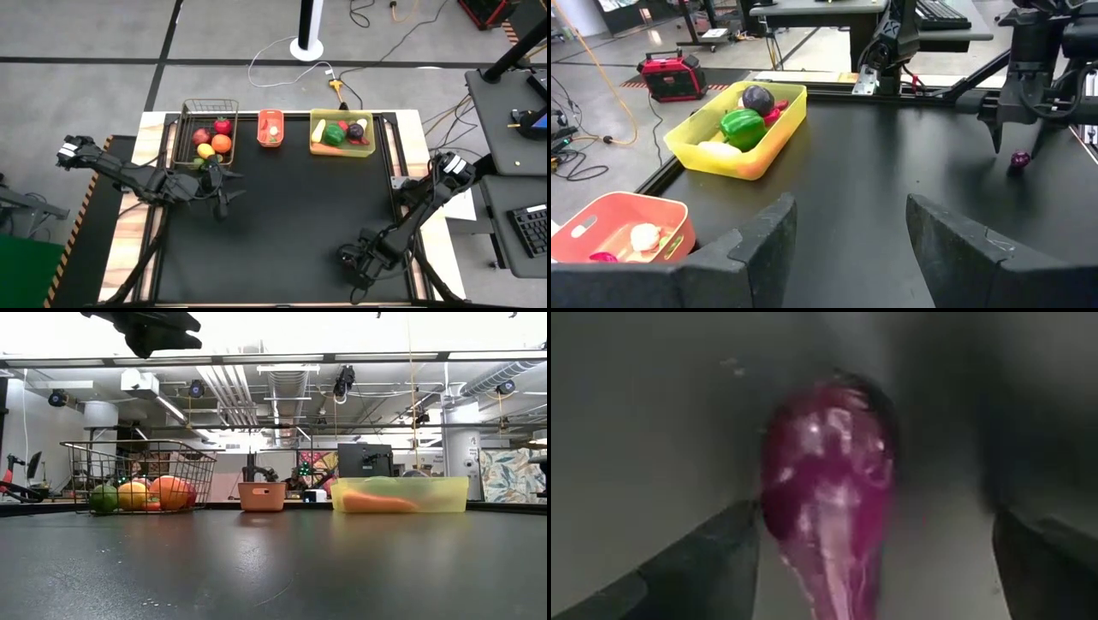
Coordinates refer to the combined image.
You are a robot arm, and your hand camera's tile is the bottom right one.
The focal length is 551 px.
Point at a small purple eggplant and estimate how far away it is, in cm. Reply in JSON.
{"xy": [828, 507], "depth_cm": 10.1}
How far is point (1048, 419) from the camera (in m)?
0.111
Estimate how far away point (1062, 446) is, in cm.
11.2
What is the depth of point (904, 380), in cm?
11.5
